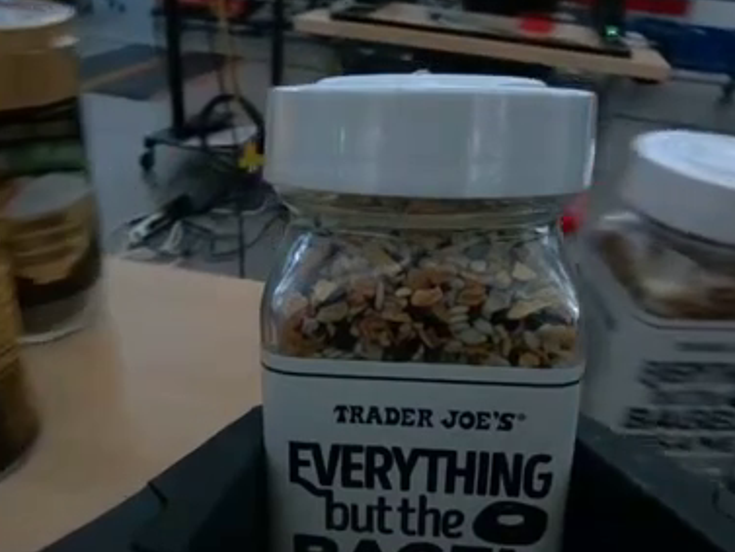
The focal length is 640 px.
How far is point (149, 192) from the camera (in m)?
2.68
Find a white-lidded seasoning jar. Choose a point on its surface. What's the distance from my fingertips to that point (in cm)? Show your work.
Where the fingertips would meet: at (411, 427), depth ≈ 10.9 cm
White-lidded seasoning jar: at (424, 359), depth ≈ 7.6 cm
Ahead = object depth - fingertip depth = 7.6 - 10.9 = -3.3 cm
Right of the fingertips ≈ -0.2 cm
Down from the fingertips ≈ -1.4 cm
Total distance = √(ahead² + right² + down²) = √((-3.3)² + (-0.2)² + (-1.4)²) = 3.6 cm
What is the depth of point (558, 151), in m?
0.07
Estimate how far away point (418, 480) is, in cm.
8.0
